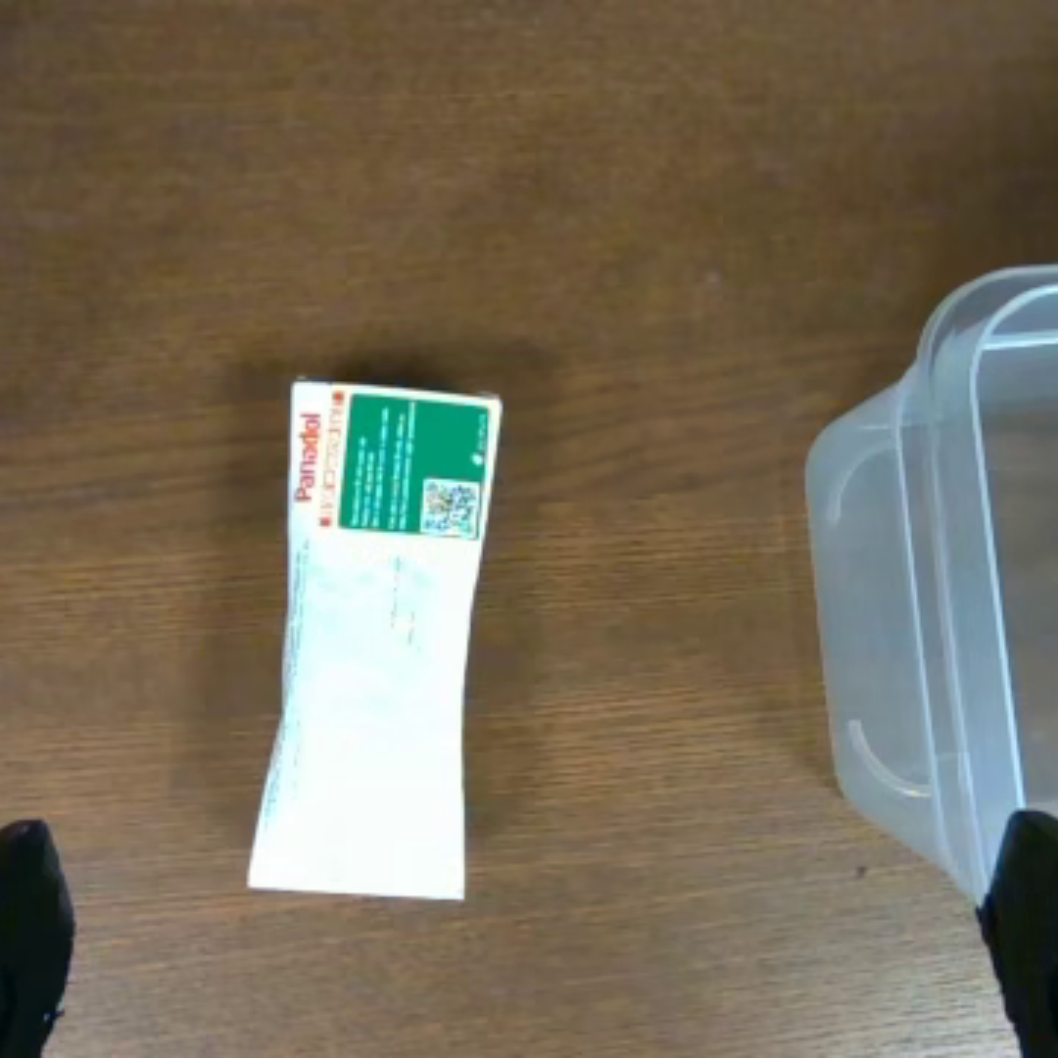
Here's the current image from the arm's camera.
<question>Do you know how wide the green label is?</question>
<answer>Approx. 3.3 cm.</answer>
